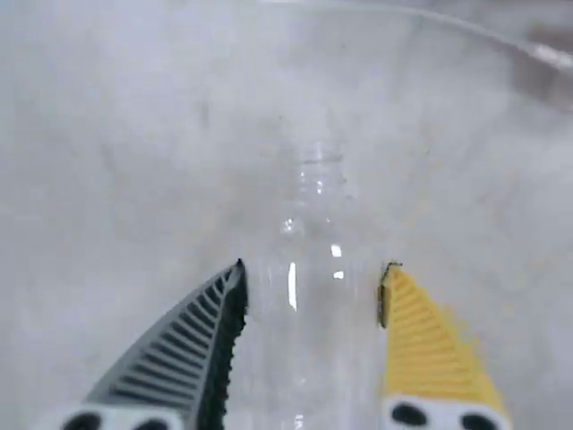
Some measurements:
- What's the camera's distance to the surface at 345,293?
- 5.8 in
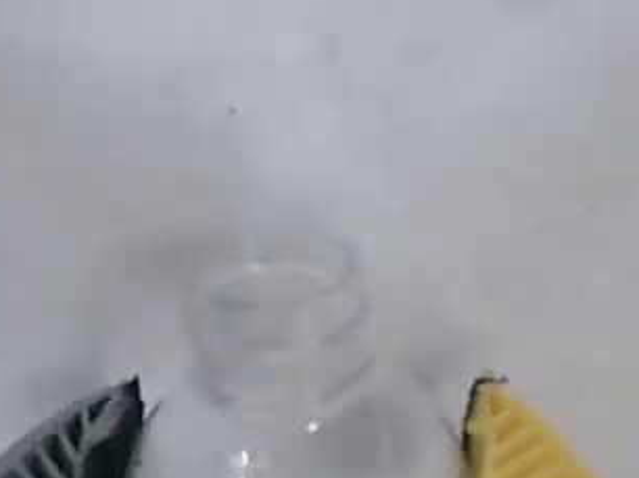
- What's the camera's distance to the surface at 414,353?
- 5.0 in
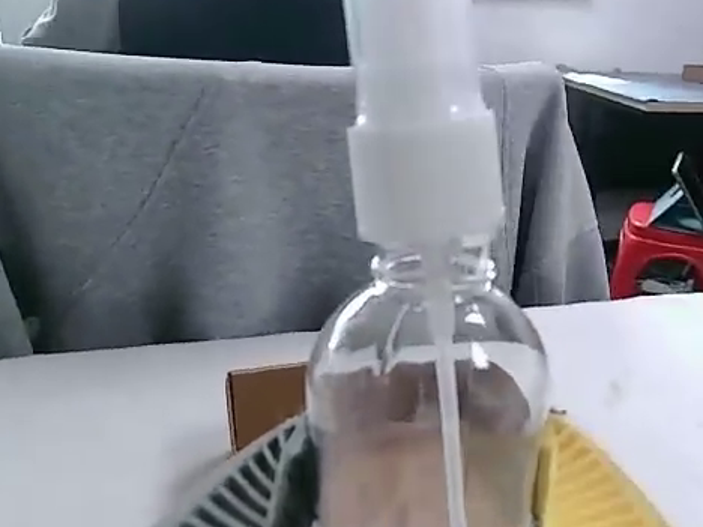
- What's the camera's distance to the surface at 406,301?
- 3.6 in
